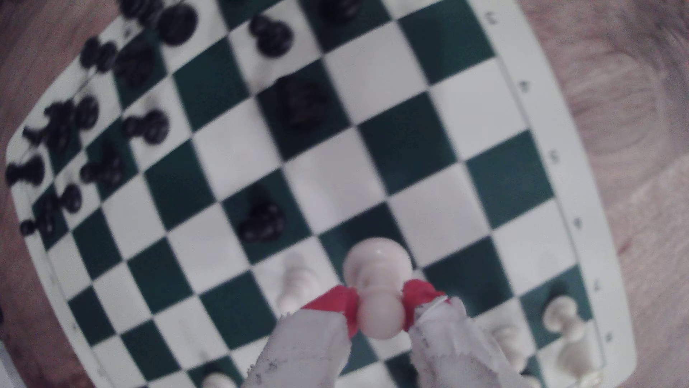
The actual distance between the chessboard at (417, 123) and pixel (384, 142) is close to 0.017 m.
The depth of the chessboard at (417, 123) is 0.198 m.
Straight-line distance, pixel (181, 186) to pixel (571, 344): 0.221 m.
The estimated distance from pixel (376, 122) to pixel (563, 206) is 0.099 m.
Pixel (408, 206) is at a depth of 0.203 m.
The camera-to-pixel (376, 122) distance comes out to 0.199 m.
